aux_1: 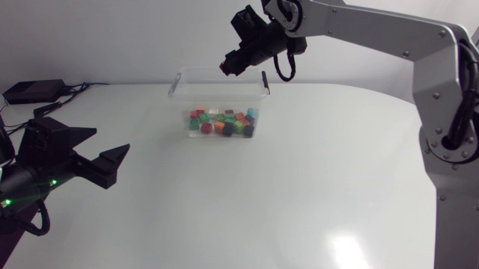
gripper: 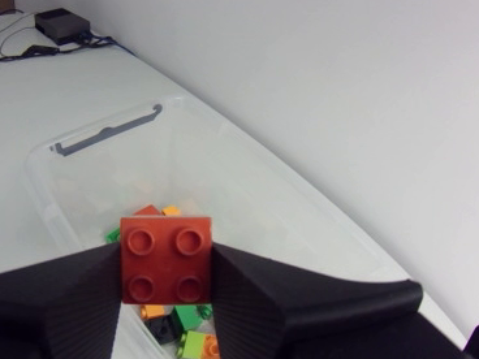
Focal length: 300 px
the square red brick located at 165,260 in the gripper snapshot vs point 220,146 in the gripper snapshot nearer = The square red brick located at 165,260 in the gripper snapshot
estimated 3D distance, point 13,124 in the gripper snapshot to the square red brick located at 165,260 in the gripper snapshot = 55.3 centimetres
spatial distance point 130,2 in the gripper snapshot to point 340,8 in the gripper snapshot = 55.8 centimetres
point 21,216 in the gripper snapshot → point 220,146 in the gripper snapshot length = 30.0 centimetres
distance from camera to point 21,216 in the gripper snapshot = 33.3 centimetres
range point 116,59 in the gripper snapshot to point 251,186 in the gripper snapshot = 61.5 centimetres
